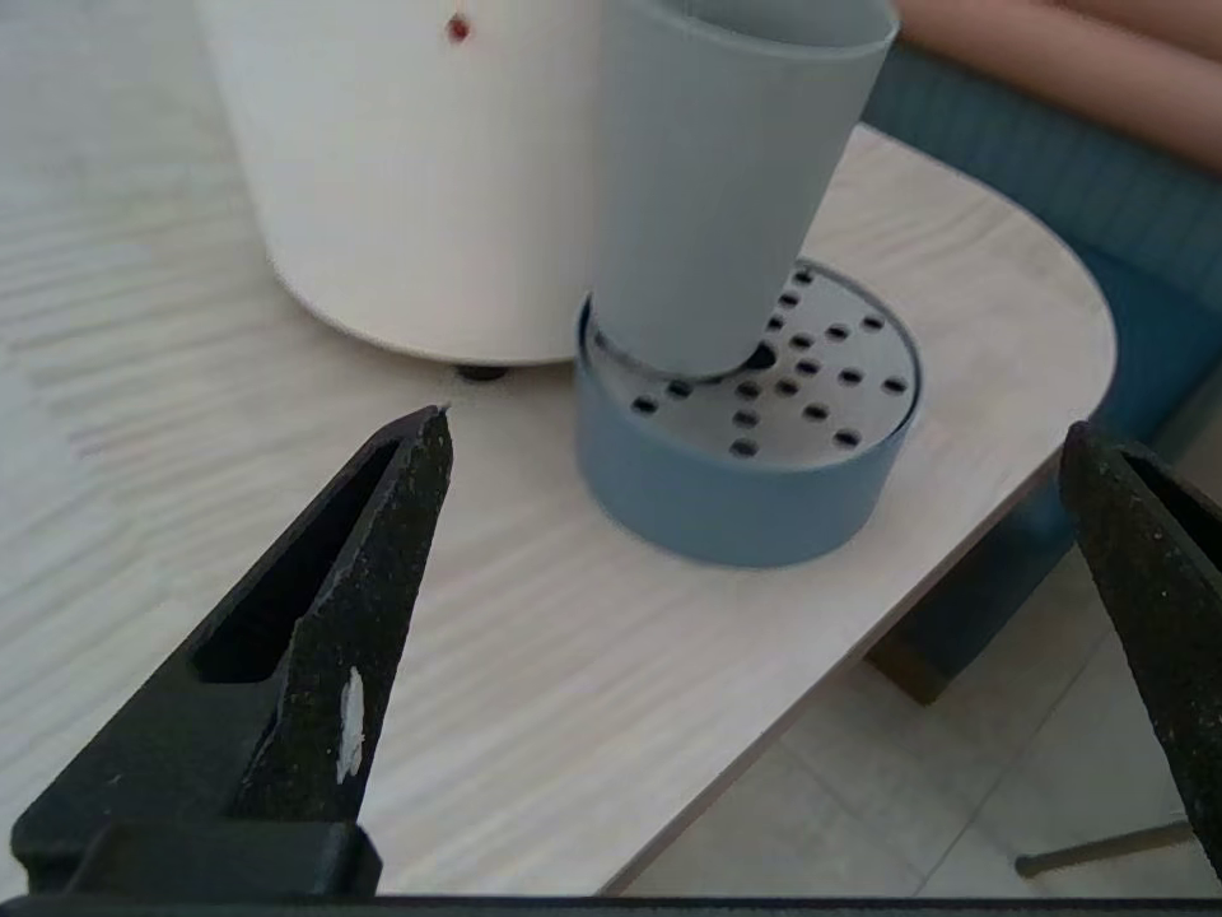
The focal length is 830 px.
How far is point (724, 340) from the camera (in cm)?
26.0
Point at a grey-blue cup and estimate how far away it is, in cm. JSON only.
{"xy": [735, 74], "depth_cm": 18.9}
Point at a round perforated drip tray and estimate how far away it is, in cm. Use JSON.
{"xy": [735, 462], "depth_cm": 24.5}
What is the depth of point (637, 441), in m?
0.253
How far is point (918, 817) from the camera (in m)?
0.979
